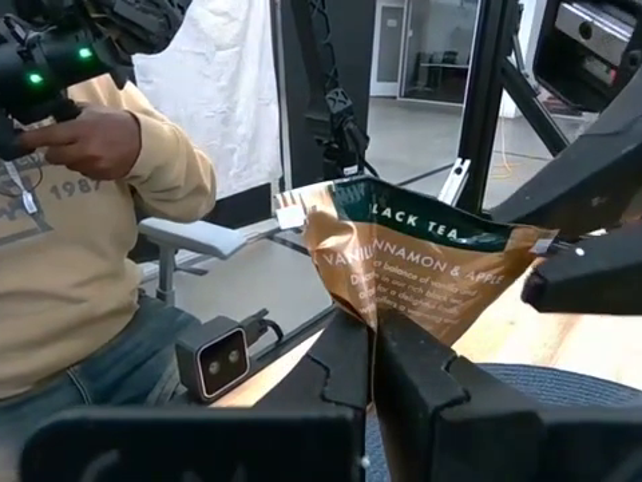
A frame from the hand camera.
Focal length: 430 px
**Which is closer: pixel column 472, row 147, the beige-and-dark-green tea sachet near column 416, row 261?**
beige-and-dark-green tea sachet near column 416, row 261

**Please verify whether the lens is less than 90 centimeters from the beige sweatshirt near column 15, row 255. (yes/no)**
Yes

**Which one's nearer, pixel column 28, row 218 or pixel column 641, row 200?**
pixel column 641, row 200

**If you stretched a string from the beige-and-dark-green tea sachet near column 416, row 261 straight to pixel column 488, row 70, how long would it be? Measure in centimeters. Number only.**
51.2

